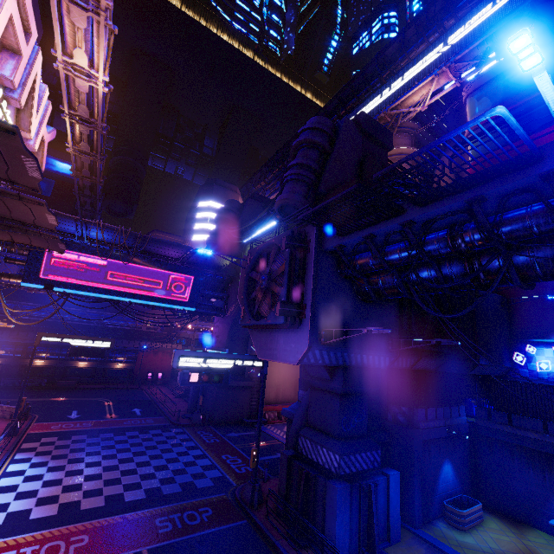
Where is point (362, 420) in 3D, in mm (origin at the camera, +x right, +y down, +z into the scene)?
(4122, 6925, 13391)

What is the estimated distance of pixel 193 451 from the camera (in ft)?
67.2

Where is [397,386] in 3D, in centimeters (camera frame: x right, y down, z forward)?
(751, 681, 1723)

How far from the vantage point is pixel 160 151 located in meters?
77.0

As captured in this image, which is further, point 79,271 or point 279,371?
point 279,371

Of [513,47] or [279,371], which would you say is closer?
[513,47]

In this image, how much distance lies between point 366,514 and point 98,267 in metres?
25.8

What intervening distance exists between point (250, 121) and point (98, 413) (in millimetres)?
78744

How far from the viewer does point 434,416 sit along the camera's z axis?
1541 centimetres

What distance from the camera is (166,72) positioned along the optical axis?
2660 inches

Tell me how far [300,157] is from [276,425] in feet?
85.5

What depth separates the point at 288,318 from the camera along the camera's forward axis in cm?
1112

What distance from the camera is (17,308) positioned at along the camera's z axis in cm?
3809

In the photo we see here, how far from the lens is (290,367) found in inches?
1391

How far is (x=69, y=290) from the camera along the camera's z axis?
2373 centimetres

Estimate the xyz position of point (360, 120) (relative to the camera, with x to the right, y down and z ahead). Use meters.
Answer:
(6.92, -12.94, 22.94)

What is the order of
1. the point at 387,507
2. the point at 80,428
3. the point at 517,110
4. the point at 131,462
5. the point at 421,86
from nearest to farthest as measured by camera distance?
the point at 387,507, the point at 131,462, the point at 80,428, the point at 517,110, the point at 421,86

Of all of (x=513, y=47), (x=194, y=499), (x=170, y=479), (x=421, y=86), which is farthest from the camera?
(x=421, y=86)

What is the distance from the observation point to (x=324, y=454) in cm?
1256

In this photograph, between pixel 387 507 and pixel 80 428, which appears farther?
pixel 80 428

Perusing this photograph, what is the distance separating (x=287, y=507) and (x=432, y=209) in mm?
13133

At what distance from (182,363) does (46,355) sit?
128ft

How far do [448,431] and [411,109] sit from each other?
37.3 m
